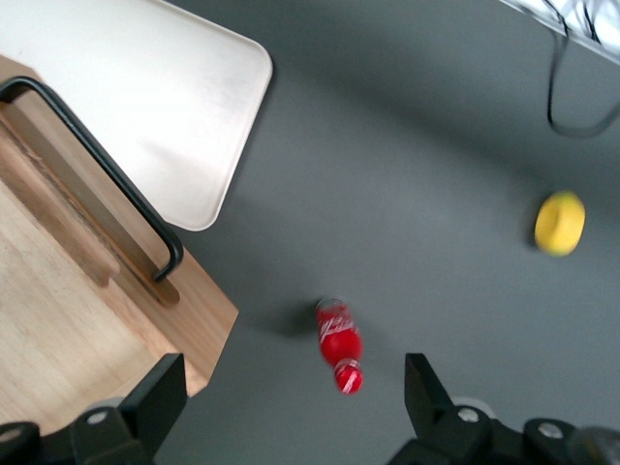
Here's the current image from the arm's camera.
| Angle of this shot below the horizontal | 80° |
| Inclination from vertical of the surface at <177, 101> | 89° |
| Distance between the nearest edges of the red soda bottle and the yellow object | 293 millimeters |
